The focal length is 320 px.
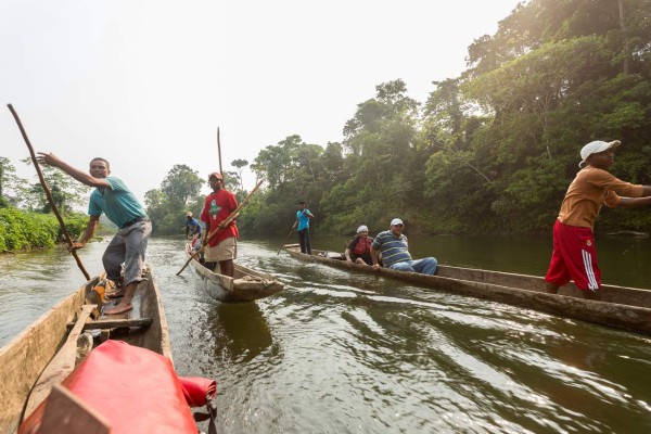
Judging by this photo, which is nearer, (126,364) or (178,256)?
(126,364)

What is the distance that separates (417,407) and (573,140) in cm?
1763

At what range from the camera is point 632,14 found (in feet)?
48.4

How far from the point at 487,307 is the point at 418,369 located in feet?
6.98

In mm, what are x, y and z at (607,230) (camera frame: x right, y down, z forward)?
(13042, 628, 15000)

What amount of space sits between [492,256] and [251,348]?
917 cm

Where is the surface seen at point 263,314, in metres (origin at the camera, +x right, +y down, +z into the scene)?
(-0.93, 1.44, 4.80)

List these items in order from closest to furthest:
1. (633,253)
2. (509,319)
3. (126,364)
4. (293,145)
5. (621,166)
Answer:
(126,364), (509,319), (633,253), (621,166), (293,145)

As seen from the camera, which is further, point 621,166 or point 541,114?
point 541,114

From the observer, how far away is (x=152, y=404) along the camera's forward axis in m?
0.98

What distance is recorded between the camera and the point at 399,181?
27.8m

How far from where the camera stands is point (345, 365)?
2998mm

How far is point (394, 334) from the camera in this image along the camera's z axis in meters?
3.71

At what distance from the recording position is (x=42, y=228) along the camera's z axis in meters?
16.8

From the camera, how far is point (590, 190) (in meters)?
3.52

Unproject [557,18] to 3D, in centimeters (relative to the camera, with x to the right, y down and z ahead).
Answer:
(1304, -1115, 1823)

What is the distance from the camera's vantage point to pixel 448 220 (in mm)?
24453

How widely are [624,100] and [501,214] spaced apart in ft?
26.0

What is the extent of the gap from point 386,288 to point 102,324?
4.39 meters

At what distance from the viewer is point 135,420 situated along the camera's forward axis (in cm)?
88

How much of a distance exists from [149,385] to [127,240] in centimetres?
358

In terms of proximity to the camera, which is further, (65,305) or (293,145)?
(293,145)

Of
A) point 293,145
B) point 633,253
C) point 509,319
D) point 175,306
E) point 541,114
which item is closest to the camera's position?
point 509,319
